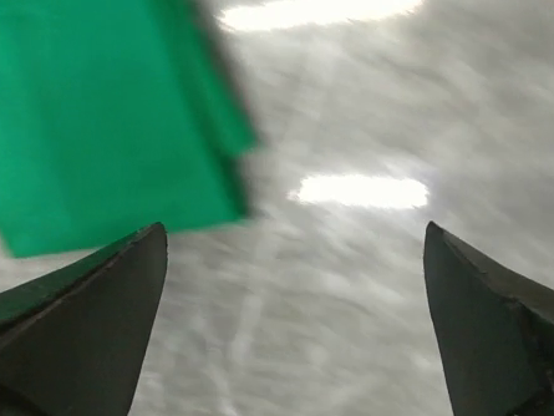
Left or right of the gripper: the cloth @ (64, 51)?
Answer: left
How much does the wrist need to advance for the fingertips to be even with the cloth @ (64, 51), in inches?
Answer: 7.1 in
